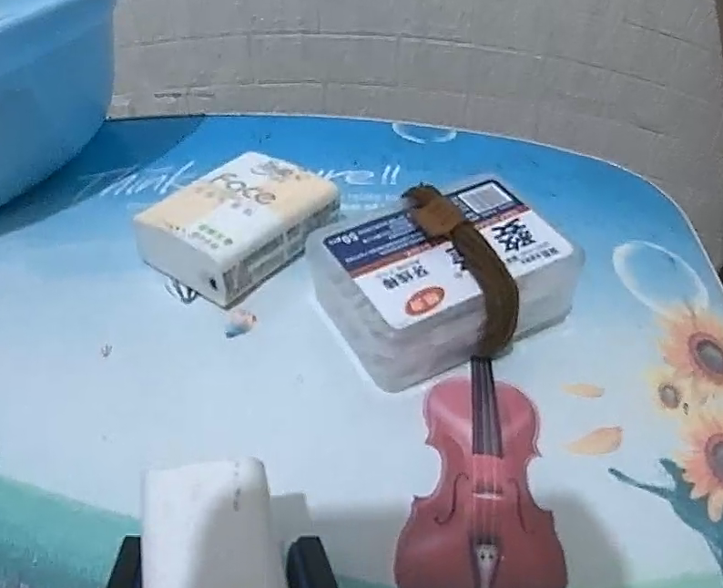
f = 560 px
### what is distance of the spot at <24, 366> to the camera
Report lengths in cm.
15.6 cm.

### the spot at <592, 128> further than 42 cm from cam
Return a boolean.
True

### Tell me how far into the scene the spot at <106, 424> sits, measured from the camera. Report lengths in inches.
It's 5.6 in away.

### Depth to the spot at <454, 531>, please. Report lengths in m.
0.127 m, roughly.

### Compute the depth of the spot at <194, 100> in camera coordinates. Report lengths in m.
I'd say 0.746 m.

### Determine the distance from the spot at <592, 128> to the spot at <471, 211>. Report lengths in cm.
Just about 65.8 cm.

